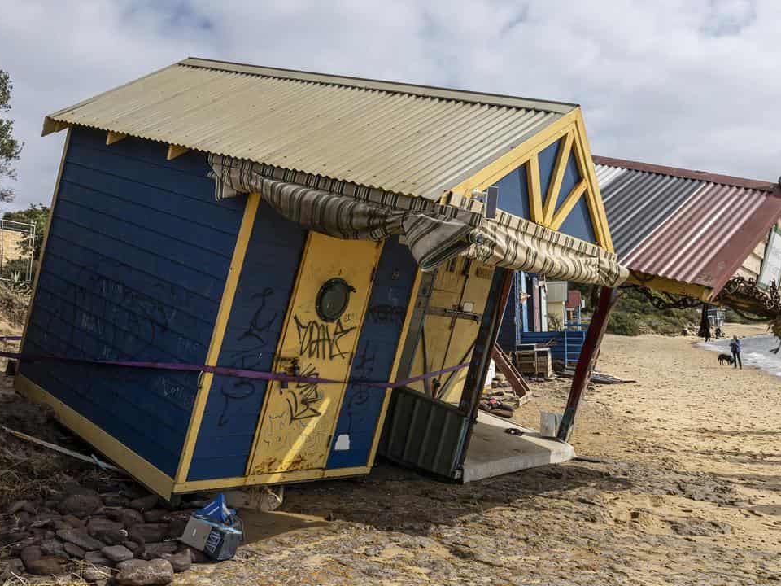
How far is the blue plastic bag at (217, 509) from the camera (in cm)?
539.8
